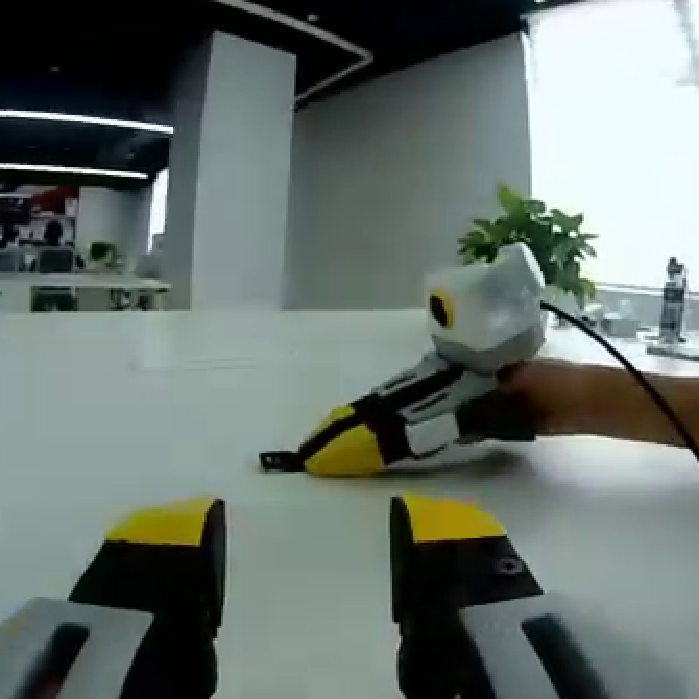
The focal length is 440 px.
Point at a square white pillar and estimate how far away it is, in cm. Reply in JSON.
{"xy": [234, 92], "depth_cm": 293.1}
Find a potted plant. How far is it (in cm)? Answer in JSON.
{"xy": [553, 234], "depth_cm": 92.9}
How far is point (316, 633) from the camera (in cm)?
13.0
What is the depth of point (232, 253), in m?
3.077
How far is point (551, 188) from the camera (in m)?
2.210
